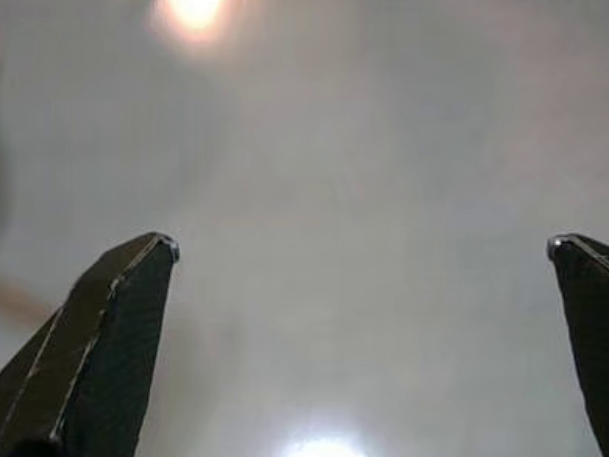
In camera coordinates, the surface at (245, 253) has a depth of 30.3 in.
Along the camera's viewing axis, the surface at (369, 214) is 30.8 in out.
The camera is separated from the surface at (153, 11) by 32.5 in.
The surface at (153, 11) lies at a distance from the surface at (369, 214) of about 15.3 in.
